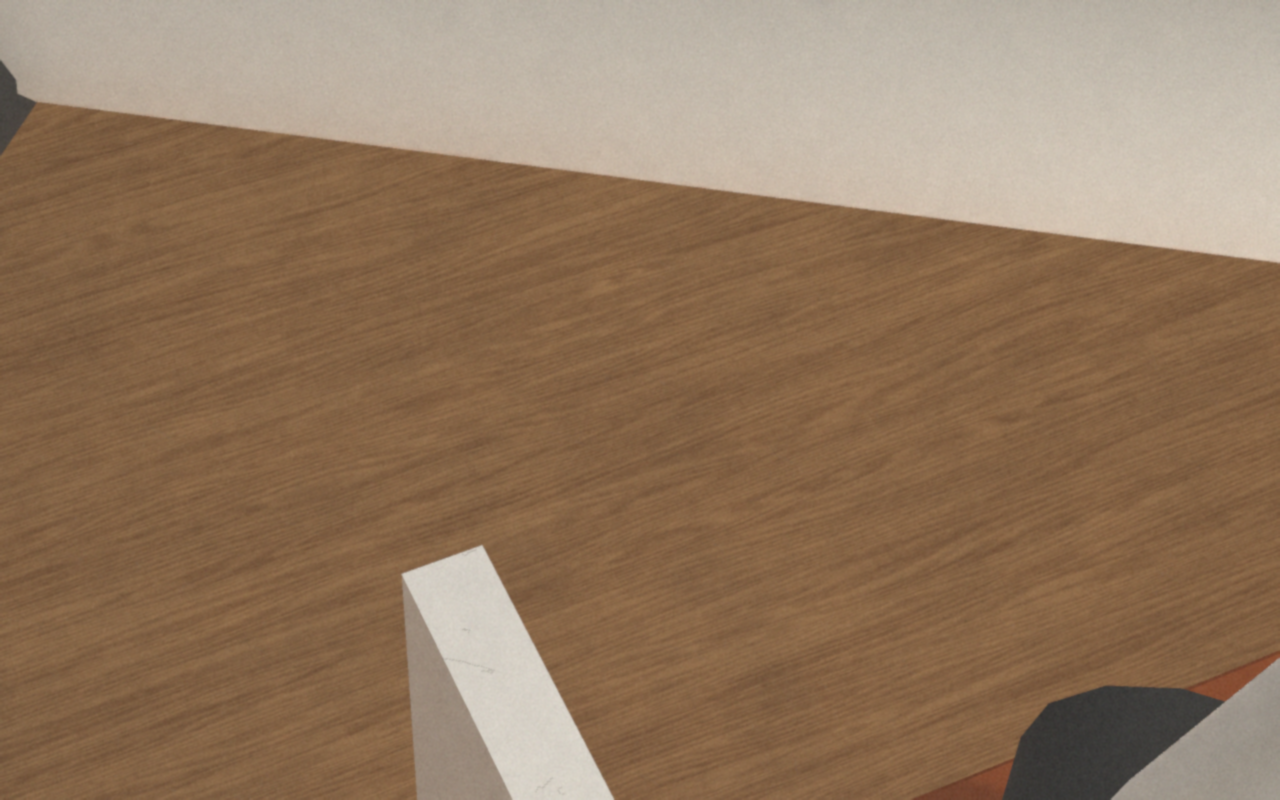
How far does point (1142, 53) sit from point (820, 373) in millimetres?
1412

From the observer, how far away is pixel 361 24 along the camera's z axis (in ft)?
1.566

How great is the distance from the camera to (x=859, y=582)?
68.17 inches

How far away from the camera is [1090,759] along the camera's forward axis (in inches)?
26.02

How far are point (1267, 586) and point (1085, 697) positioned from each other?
110.0 cm

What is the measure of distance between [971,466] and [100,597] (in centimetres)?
56.7

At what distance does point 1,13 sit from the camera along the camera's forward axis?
20.04 inches

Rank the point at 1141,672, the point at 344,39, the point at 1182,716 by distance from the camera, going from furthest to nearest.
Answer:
1. the point at 1141,672
2. the point at 1182,716
3. the point at 344,39

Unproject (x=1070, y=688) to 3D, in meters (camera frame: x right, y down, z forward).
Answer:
(0.266, 0.178, 1.687)

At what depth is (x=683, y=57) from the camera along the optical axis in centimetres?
45.5

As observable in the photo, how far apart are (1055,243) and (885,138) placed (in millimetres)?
1489

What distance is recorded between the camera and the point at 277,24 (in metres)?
0.485

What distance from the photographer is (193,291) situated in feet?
6.115

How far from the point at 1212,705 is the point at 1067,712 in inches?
1.46

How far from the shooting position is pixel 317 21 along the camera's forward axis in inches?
18.92

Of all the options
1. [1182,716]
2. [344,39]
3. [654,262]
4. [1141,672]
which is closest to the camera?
[344,39]

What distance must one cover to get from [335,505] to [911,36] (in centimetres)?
134.5

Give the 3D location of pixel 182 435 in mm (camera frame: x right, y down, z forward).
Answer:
(-300, 23, 1788)

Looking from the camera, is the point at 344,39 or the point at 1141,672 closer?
the point at 344,39

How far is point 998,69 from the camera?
1.425 ft

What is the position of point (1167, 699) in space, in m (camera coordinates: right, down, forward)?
(0.128, 0.073, 0.665)

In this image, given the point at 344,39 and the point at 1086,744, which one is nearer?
the point at 344,39
